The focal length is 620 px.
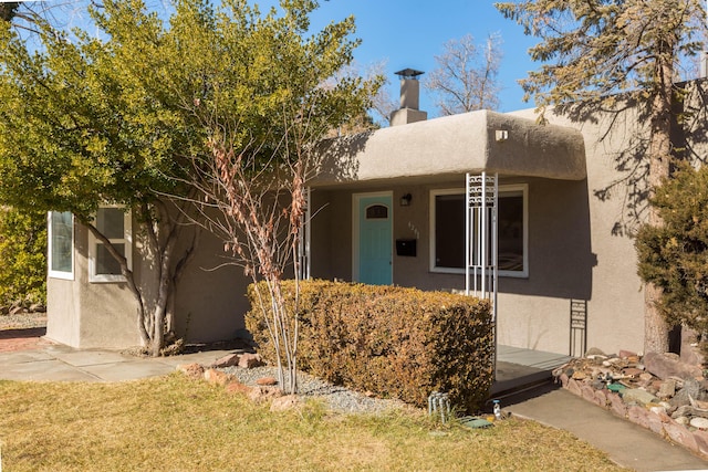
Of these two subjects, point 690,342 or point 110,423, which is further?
point 690,342

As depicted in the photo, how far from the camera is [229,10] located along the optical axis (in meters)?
8.60

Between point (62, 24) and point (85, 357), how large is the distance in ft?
25.4

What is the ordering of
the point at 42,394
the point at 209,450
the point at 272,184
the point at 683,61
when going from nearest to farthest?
1. the point at 209,450
2. the point at 42,394
3. the point at 683,61
4. the point at 272,184

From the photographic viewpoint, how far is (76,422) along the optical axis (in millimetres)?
5836

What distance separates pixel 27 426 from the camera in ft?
18.9

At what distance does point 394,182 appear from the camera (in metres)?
9.30

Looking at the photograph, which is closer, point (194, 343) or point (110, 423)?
point (110, 423)

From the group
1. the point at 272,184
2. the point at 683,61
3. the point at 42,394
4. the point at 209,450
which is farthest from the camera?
the point at 272,184

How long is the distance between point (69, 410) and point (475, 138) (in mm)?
5131

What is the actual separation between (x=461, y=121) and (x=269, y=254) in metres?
2.69

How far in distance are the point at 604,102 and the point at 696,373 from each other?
10.7 ft

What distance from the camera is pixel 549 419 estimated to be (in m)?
6.18

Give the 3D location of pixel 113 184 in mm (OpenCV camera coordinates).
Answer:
(-3041, -657, 7797)

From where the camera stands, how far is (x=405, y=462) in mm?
4891

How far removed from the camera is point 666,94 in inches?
292

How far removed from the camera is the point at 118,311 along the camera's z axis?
9719mm

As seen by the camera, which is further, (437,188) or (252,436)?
(437,188)

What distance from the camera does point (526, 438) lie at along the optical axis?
5594mm

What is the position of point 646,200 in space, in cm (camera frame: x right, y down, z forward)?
(376, -46, 793)

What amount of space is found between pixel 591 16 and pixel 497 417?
5.12 meters

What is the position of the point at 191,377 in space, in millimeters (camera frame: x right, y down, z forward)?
(-1929, 1685, 7340)

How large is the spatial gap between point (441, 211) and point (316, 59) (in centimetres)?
332
